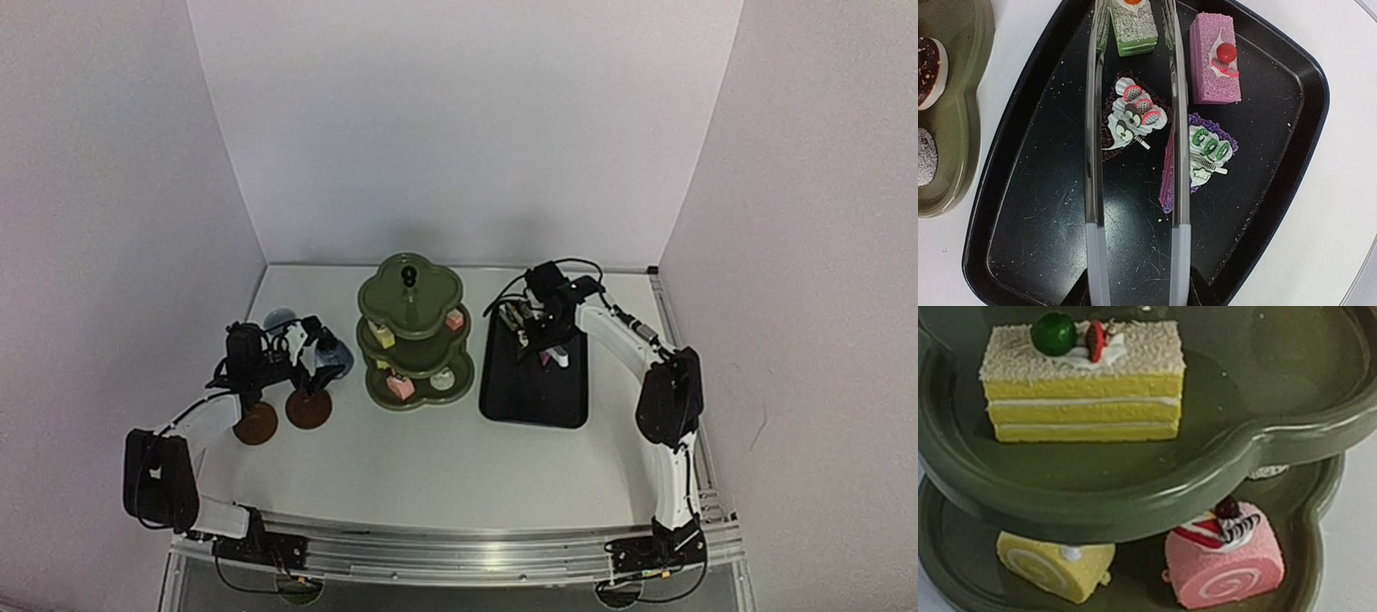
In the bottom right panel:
**Question:** which is deeper the yellow roll seen at (1056,564) or the yellow layer cake seen at (1083,383)
[A] the yellow layer cake [B] the yellow roll
**Answer:** [B] the yellow roll

**Question:** Confirm or deny: the yellow layer cake seen at (1083,383) is wider than 7 centimetres.
[A] Yes [B] No
**Answer:** [B] No

**Question:** I'd like the real length of the yellow layer cake seen at (1083,383), please.
[A] 17.2 centimetres [B] 10.6 centimetres [C] 6.5 centimetres
**Answer:** [C] 6.5 centimetres

